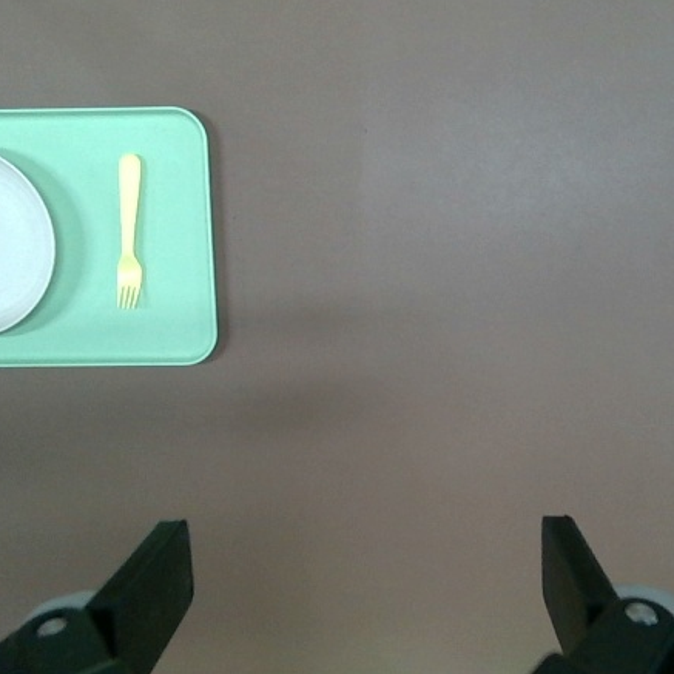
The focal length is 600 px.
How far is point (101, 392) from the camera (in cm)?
64.6
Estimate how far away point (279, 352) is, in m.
0.638
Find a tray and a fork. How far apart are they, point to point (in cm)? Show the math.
Tray: pixel (68, 151), depth: about 61.2 cm
Fork: pixel (130, 167), depth: about 61.1 cm
Gap in the image plane: about 6.7 cm
Depth gap = 61.2 - 61.1 = 0.1 cm
Distance = sqrt(gap in the image plane^2 + depth gap^2) = sqrt(6.7^2 + 0.1^2) = 6.7 cm
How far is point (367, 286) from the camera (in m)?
0.628
